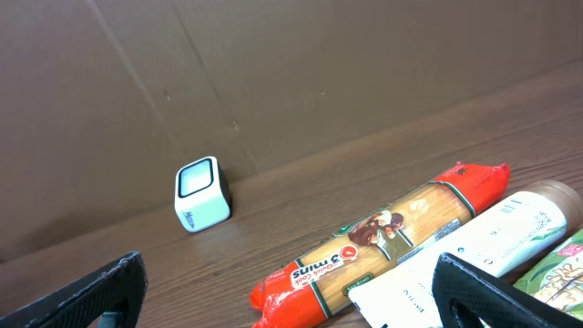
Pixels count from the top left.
tool tip to the pasta packet at x=301, y=296 along axis (centimetres): 12.8
Fingers up or down in cam image for the pasta packet at x=301, y=296: down
sideways move to the pasta packet at x=301, y=296 (centimetres; positive means right): 1.1
